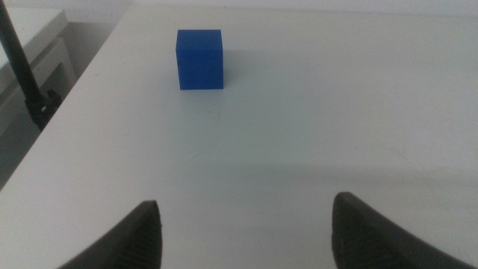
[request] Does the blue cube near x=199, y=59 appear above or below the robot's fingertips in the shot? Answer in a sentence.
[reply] In the shot, the blue cube near x=199, y=59 is above the robot's fingertips.
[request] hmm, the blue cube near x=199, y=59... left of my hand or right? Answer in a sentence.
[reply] Measured against the claw, the blue cube near x=199, y=59 lies left.
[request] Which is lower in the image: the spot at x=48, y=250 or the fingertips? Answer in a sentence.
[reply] In the image, the spot at x=48, y=250 appears lower than the fingertips.
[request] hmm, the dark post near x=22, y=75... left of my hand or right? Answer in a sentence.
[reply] Measured against the claw, the dark post near x=22, y=75 lies left.
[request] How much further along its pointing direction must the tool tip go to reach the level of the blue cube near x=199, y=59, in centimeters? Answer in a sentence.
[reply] Only counting the approach direction, the blue cube near x=199, y=59 is forward of the fingertip plane by 27.5 cm.
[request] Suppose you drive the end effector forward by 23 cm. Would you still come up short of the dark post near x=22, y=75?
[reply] Yes.
